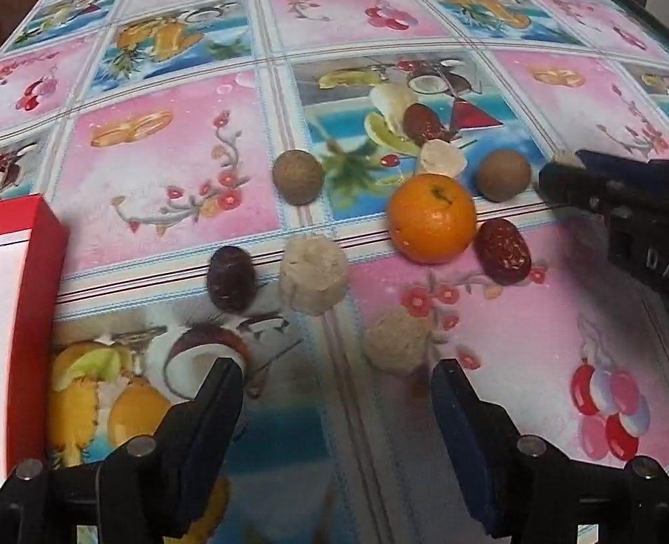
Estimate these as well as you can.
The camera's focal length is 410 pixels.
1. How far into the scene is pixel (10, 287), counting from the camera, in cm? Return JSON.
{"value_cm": 14.7}
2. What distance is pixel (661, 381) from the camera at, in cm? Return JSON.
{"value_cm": 13.0}
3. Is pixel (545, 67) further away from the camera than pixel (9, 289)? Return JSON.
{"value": true}
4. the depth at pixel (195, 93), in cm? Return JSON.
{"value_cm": 22.0}
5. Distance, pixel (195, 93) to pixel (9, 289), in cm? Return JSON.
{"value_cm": 15.3}
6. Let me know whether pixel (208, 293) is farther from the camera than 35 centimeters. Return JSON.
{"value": false}
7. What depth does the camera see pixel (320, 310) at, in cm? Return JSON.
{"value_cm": 14.8}
